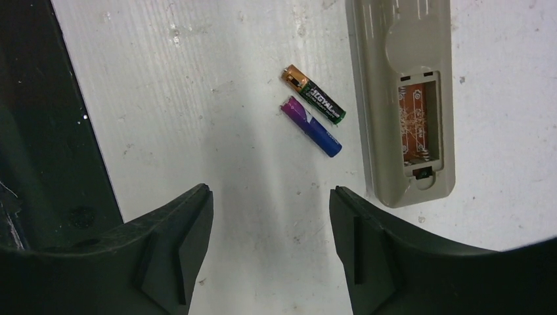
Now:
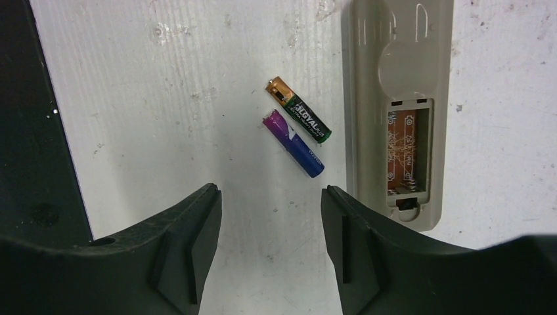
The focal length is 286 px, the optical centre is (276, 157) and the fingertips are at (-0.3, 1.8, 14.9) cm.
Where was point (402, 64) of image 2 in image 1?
[407, 41]
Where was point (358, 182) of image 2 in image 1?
[375, 158]
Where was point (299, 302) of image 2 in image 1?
[328, 280]
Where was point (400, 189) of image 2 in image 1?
[414, 160]
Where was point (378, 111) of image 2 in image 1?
[389, 88]
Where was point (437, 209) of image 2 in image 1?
[451, 176]
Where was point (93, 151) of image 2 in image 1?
[123, 152]
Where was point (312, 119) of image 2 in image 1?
[327, 102]
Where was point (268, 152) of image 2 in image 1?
[288, 137]
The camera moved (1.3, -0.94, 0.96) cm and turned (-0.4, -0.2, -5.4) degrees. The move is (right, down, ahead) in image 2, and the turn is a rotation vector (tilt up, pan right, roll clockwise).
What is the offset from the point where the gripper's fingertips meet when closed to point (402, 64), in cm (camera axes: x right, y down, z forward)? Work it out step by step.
In image 1: (407, 41)
Lens distortion: small
With the camera's turn undone = (407, 41) rotated by (0.4, 0.2, 5.4) degrees = (419, 51)
Shift in x = 419 − 402 = 17 px
Pixels from centre = 419 − 276 = 143 px
Depth = (focal length × move right − pixels from centre × move ahead) ÷ shift = (286 × 1.3 − 143 × 0.96) ÷ 17 = (371.8 − 137.28) ÷ 17 = 234.52 ÷ 17 = 13.8 cm
Right of the camera = (x − centre x) × depth ÷ focal length = (402 − 276) × 13.8 ÷ 286 = 6.1 cm
Down from the camera = (y − centre y) × depth ÷ focal length = (64 − 157) × 13.8 ÷ 286 = -4.5 cm
Offset = (right, down, depth) − fingertips = (6.1, -4.5, 13.8) − (-0.3, 1.8, 14.9) = (6.4, -6.3, -1.1) cm
Would the fingertips close on that exact spot? no
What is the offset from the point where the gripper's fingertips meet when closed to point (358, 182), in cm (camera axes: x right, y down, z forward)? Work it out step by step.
In image 1: (375, 158)
Lens distortion: small
With the camera's turn undone = (375, 158) rotated by (0.4, 0.2, 5.4) degrees = (376, 165)
Shift in x = 376 − 358 = 18 px
Pixels from centre = 376 − 276 = 100 px
Depth = (focal length × move right − pixels from centre × move ahead) ÷ shift = (286 × 1.3 − 100 × 0.96) ÷ 18 = (371.8 − 96) ÷ 18 = 275.8 ÷ 18 = 15.3 cm
Right of the camera = (x − centre x) × depth ÷ focal length = (358 − 276) × 15.3 ÷ 286 = 4.4 cm
Down from the camera = (y − centre y) × depth ÷ focal length = (182 − 157) × 15.3 ÷ 286 = 1.3 cm
Offset = (right, down, depth) − fingertips = (4.4, 1.3, 15.3) − (-0.3, 1.8, 14.9) = (4.7, -0.5, 0.4) cm
Would the fingertips close on that exact spot? maybe
